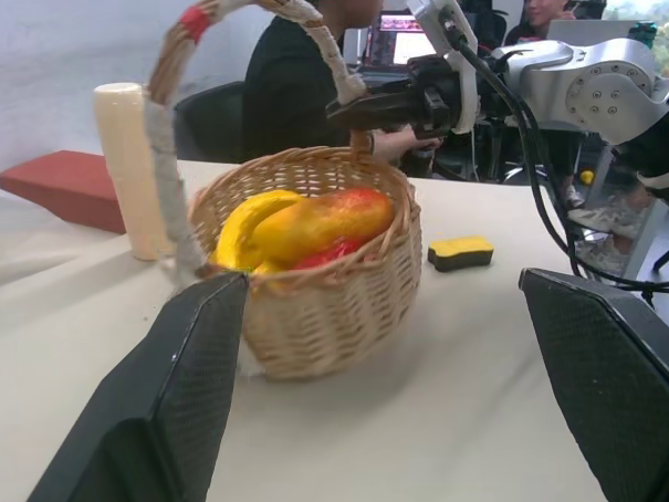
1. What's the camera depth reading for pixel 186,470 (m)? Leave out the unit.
0.064
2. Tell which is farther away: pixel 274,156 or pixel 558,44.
pixel 274,156
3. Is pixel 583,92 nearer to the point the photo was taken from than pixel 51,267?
yes
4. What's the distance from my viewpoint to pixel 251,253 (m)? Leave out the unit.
0.350
